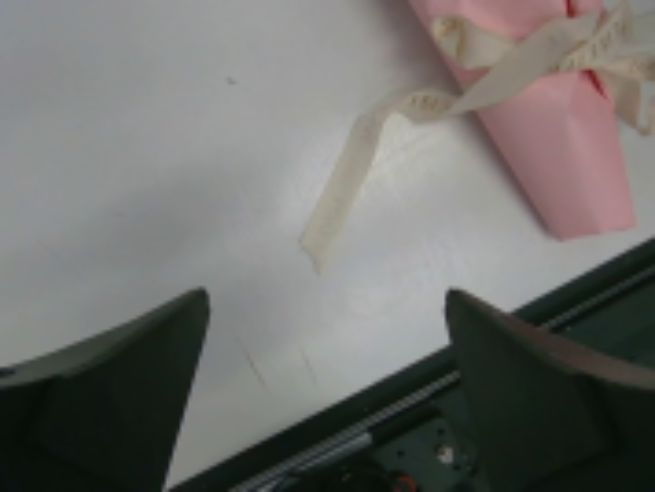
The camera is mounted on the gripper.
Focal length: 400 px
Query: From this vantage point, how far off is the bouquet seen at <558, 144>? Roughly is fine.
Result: 11 inches
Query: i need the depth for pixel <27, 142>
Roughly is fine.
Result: 11 inches
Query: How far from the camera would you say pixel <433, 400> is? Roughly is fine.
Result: 14 inches
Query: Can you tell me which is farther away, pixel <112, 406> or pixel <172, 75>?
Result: Pixel <172, 75>
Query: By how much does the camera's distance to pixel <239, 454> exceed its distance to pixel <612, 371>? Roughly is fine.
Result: 10 inches
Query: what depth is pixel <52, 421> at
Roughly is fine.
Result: 3 inches
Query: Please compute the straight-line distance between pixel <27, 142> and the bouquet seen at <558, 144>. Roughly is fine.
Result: 15 inches
